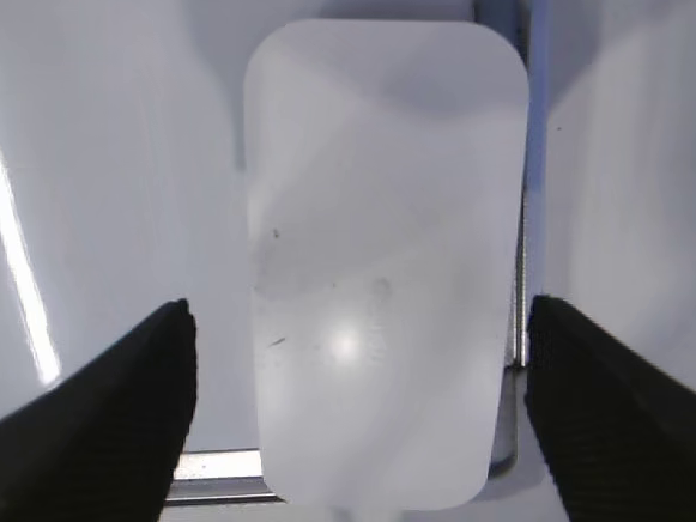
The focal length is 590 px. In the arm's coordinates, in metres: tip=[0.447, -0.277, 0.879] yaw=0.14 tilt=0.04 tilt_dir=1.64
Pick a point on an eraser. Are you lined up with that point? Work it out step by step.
Eraser: at (385, 259)
Where the gripper would land: (356, 276)
Gap right in the picture ≈ 0.007 m
Gap up in the picture ≈ 0.004 m
Picture right, in the arm's axes = (cos(yaw), sin(yaw)) = (cos(0.14), sin(0.14)) = (0.990, 0.140)
Picture up, in the arm's axes = (-sin(yaw), cos(yaw)) = (-0.140, 0.990)
Move = gap right · picture right + gap up · picture up = 0.007 · (0.990, 0.140) + 0.004 · (-0.140, 0.990) = (0.006, 0.005) m
New position = tip + move = (0.447, -0.277) + (0.006, 0.005) = (0.453, -0.272) m
Distance to move = √(0.006² + 0.005²) = 0.008 m
Lined up (within 0.02 m)? 0.008 < 0.02, so yes
